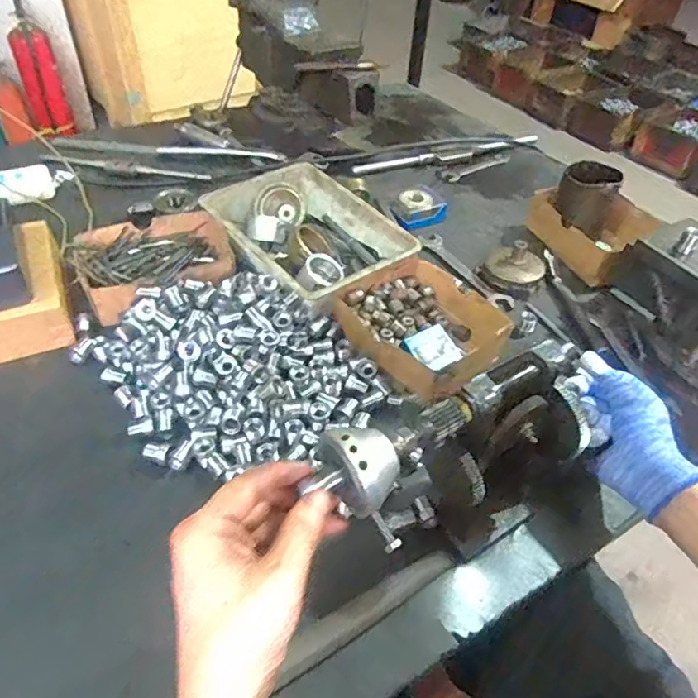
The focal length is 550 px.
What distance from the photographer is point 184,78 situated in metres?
2.08

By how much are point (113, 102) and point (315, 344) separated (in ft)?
6.60

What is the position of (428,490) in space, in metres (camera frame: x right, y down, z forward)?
(0.070, 0.124, 0.481)

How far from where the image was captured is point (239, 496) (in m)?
0.28

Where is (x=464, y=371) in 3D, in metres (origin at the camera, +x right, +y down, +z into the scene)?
(0.114, 0.023, 0.543)

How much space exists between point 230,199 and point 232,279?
132mm

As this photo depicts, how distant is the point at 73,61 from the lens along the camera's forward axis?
2059 mm

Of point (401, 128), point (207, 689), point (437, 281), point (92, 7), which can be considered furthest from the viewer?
point (92, 7)

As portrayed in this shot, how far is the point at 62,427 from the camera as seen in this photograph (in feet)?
1.72

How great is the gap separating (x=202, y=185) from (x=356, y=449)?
0.66 m

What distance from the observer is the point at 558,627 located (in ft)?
1.56

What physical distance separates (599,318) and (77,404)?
602 mm

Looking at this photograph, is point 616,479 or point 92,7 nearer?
point 616,479

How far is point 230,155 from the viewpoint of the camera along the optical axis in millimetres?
916

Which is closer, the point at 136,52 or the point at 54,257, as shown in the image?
the point at 54,257

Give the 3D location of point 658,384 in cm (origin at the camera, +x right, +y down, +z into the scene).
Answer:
(34.8, 4.0, 61.6)

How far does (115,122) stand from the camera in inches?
86.57

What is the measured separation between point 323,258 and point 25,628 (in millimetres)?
448

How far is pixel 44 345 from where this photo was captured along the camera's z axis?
59.2 centimetres

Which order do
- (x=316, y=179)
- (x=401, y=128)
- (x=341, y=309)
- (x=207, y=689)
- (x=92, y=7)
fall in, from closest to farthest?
1. (x=207, y=689)
2. (x=341, y=309)
3. (x=316, y=179)
4. (x=401, y=128)
5. (x=92, y=7)

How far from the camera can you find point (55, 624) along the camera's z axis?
426 mm

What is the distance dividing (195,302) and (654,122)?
99.20 inches
